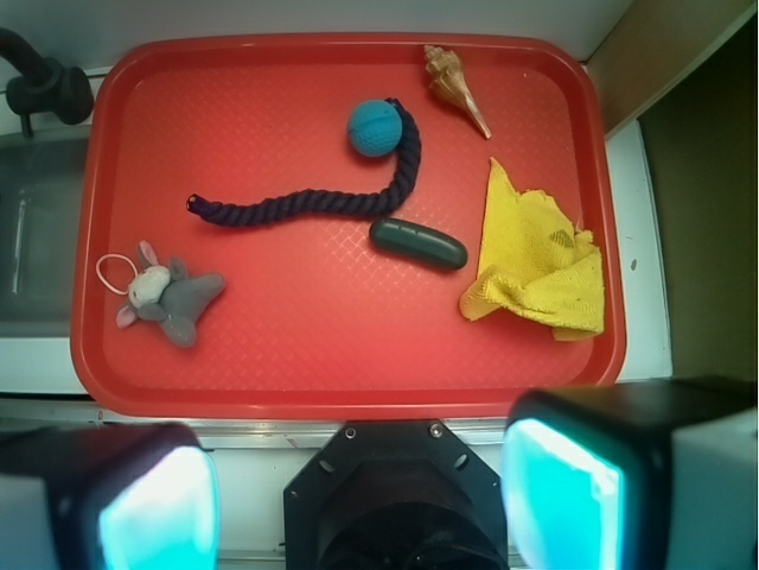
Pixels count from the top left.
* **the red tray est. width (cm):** 40.0
